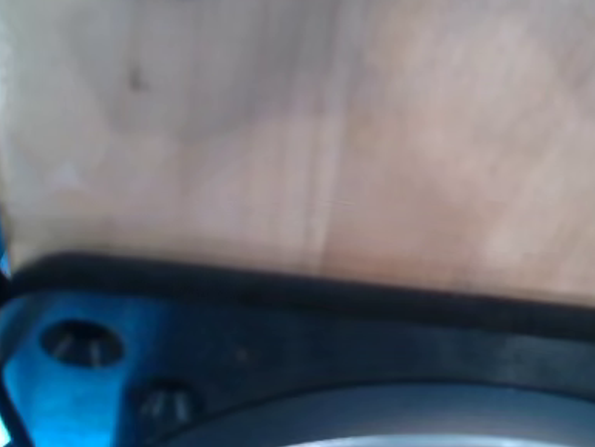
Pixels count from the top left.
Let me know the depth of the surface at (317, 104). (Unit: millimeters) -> 109 mm
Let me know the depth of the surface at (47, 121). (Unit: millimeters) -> 114 mm
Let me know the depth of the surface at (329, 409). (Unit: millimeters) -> 139 mm
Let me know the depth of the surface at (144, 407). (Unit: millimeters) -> 148 mm
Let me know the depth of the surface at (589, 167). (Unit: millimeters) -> 113 mm
